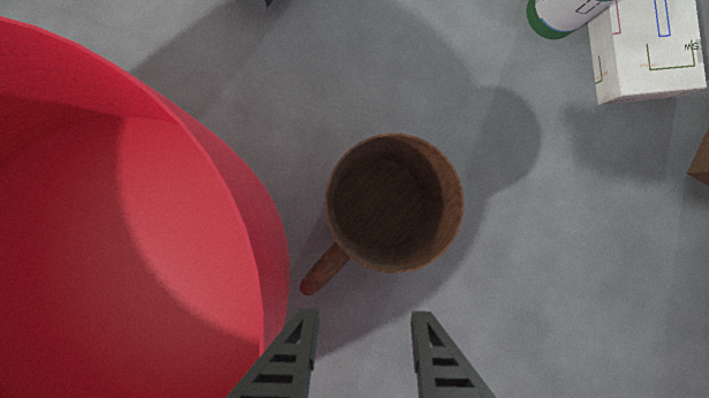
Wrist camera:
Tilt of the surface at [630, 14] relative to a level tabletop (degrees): 0
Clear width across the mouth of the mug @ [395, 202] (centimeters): 7.3
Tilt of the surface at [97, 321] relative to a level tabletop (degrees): 0
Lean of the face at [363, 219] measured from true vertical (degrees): 90
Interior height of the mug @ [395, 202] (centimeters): 9.0
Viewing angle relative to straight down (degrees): 3
